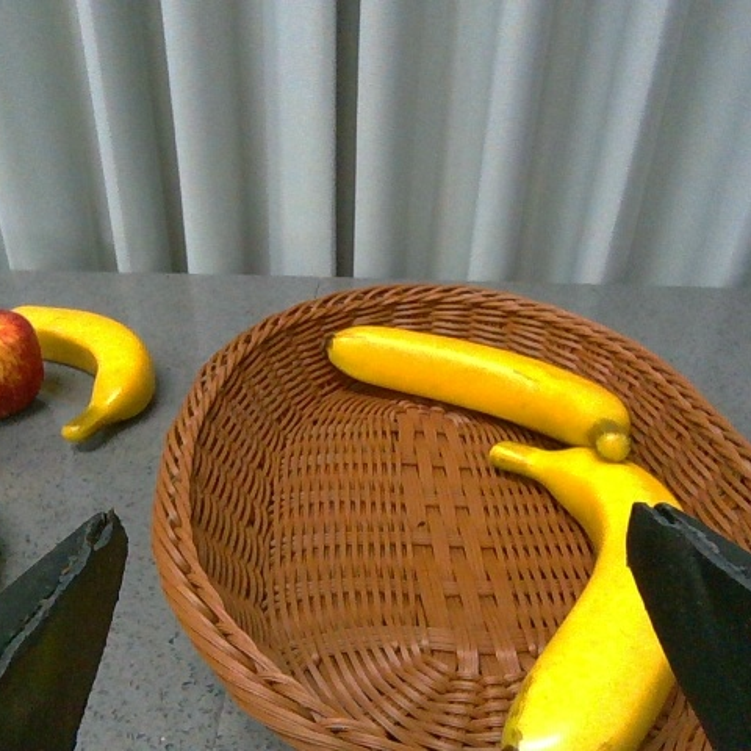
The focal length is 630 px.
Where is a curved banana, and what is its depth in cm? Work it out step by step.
Location: (537, 395)
Opposite edges: (336, 334), (629, 427)
Span in pixels = √((629 − 336)² + (427 − 334)²) = 307 px
True span ≈ 17.8 cm
Distance from the camera = focal length × true span ÷ span in pixels = 630 × 17.8 ÷ 307 = 36.5 cm
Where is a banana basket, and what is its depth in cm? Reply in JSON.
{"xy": [371, 585], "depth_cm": 27.6}
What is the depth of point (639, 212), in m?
0.61
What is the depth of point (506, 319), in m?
0.40
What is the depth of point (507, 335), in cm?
40.4
